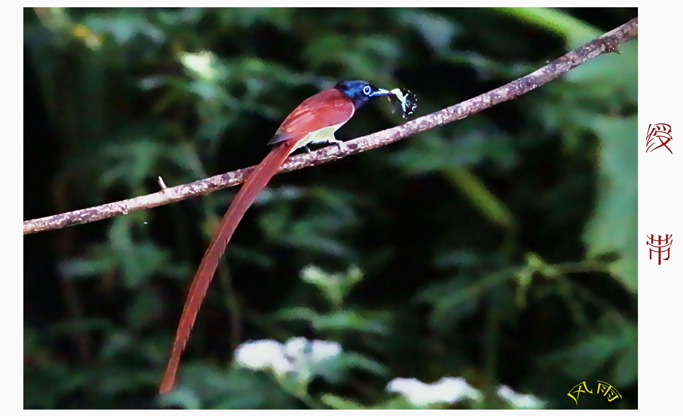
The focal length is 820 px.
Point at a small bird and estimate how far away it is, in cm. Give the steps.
Position in the image: (285, 143)
Edge pixels: (159, 392), (345, 80)
Span in the image = sqrt((345 - 159)**2 + (392 - 80)**2) = 363 px
Physical span ~ 31.0 cm
Distance = focal length * physical span / span in the image = 820 * 31.0 / 363 = 70.0 cm
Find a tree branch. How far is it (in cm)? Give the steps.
Position in the image: (351, 145)
Edge pixels: (24, 231), (634, 34)
Span in the image = sqrt((634 - 24)**2 + (231 - 34)**2) = 641 px
Physical span ~ 56.1 cm
Distance = focal length * physical span / span in the image = 820 * 56.1 / 641 = 71.8 cm
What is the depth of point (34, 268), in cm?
78.3
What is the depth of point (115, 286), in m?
0.835
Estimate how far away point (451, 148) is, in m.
0.825
